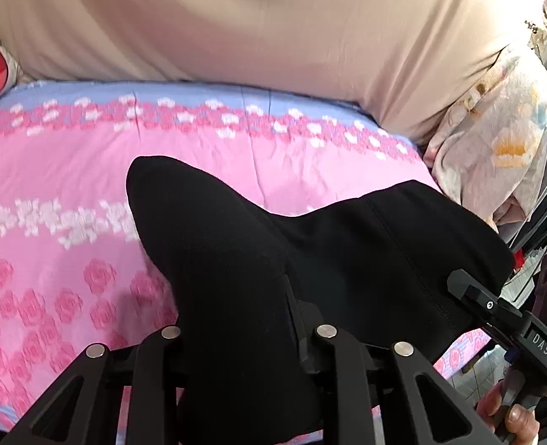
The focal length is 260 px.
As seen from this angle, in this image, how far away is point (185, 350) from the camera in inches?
2.90

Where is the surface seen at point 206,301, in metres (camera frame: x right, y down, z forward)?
(-0.023, 0.028, 0.086)

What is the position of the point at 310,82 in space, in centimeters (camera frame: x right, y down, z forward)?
(9.5, -32.8, 54.2)

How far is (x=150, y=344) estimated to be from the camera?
7.1cm

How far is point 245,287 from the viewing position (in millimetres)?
91

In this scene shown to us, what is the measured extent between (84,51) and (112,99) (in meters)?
0.149

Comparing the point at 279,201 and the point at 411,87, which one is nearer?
the point at 279,201

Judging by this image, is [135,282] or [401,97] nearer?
[135,282]

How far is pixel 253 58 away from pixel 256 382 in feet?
1.783

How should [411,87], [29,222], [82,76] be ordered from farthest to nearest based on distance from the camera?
[411,87], [82,76], [29,222]

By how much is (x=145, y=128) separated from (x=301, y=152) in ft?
0.952

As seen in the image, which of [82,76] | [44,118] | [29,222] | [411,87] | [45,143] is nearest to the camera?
[29,222]

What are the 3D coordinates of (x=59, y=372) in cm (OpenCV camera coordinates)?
(-19.0, 14.2, 14.2)

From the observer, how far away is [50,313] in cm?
17.2

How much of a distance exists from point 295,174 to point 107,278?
32.1 cm

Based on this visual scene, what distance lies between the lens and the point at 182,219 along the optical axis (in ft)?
0.379

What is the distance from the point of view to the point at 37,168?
0.852ft

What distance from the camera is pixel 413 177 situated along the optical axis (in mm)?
585

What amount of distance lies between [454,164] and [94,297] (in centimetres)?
84.8

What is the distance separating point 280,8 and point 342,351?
51.1cm

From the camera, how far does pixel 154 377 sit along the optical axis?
0.057 metres

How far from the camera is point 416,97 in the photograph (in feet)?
1.880

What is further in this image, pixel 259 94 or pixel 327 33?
pixel 259 94
